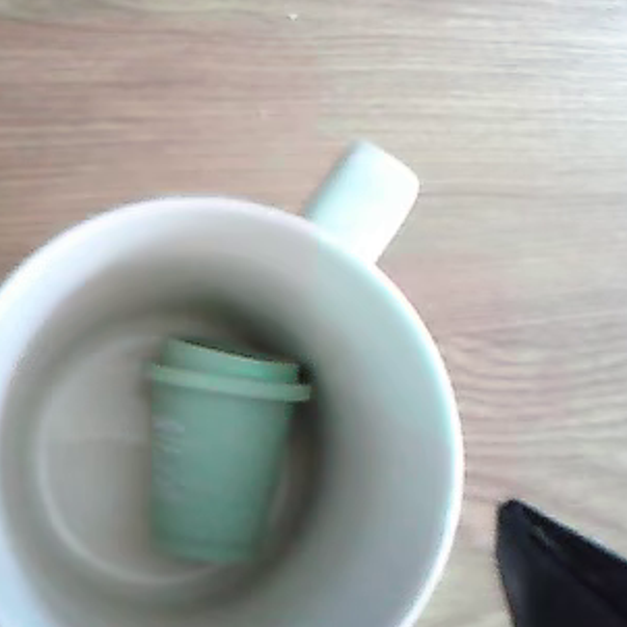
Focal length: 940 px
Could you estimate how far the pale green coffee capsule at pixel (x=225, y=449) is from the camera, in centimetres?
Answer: 19.8 cm.
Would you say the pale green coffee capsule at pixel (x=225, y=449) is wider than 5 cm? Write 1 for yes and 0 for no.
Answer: 0
